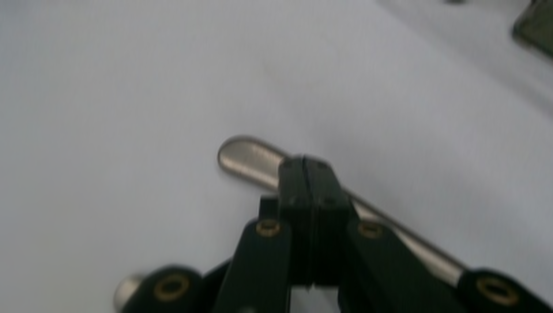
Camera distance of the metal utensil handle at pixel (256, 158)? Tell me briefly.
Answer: The camera is 109 mm from the metal utensil handle at pixel (256, 158).
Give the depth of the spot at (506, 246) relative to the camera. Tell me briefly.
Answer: Somewhere near 103 mm.
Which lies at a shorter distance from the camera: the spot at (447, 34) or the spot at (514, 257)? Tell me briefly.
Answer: Pretty sure it's the spot at (514, 257).
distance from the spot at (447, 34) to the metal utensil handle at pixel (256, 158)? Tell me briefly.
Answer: Somewhere around 122 mm.
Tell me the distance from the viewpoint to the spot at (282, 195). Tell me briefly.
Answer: Maybe 77 mm.
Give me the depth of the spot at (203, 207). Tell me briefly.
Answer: I'd say 114 mm.
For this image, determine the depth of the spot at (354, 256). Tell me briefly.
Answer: 62 mm or so.
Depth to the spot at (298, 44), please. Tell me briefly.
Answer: Close to 154 mm.
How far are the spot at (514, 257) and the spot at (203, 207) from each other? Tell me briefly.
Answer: Looks like 111 mm.
